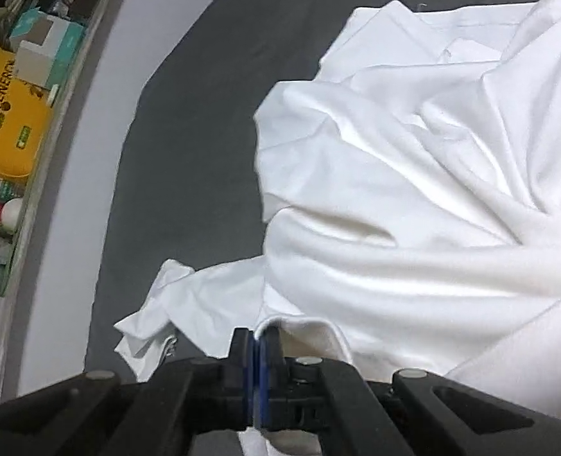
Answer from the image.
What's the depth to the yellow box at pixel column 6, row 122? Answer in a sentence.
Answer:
Relative to the camera, the yellow box at pixel column 6, row 122 sits at a depth of 107.1 centimeters.
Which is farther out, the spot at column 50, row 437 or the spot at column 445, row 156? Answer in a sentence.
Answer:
Of the spot at column 50, row 437 and the spot at column 445, row 156, the one sitting further away is the spot at column 445, row 156.
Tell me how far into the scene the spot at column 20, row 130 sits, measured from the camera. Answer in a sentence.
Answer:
The spot at column 20, row 130 is at a depth of 109.5 centimeters.
